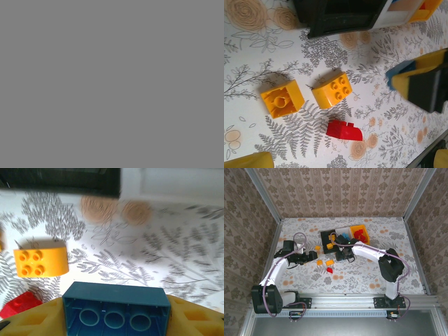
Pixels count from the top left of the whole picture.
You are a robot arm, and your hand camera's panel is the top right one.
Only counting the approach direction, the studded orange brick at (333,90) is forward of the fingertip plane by 138 millimeters.
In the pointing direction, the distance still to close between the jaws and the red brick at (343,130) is 115 millimeters.
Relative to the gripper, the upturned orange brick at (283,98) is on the left.
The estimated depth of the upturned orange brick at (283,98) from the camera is 178 millimeters.
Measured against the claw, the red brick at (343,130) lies left.
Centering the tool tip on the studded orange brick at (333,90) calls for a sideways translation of 27 millimeters to the left.
